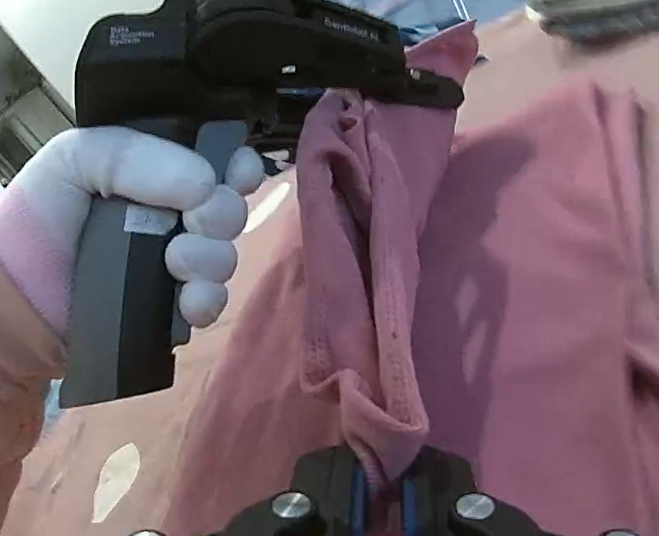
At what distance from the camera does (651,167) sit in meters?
0.169

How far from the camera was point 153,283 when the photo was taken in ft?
0.502

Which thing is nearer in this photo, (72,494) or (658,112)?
(658,112)

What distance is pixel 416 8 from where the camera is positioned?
892 mm

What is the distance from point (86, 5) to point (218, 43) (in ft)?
6.035

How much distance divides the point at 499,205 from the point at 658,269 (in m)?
0.080

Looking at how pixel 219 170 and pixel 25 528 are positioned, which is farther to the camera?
pixel 25 528

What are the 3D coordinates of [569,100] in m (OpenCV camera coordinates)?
(0.124, -0.090, 0.216)

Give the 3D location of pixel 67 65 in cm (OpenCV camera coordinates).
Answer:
(-112.5, -85.9, 165.5)

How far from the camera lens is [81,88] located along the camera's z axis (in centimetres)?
13.1

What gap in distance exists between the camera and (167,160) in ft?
0.497

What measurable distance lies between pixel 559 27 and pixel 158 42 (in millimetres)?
273

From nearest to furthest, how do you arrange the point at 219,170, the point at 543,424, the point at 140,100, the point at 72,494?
the point at 543,424, the point at 140,100, the point at 219,170, the point at 72,494

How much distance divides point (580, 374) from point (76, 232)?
17.4 centimetres

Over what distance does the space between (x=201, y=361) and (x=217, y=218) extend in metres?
0.202

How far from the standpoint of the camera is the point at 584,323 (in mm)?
136

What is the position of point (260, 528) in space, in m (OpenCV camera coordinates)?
(-0.013, 0.045, 0.074)

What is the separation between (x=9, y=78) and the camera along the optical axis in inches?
119.57

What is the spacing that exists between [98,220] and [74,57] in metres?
1.969

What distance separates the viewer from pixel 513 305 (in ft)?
0.521

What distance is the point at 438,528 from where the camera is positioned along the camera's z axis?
2.97 inches

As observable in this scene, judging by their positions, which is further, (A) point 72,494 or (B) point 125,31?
(A) point 72,494

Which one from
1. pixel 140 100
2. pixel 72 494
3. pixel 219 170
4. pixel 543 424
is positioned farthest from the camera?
pixel 72 494
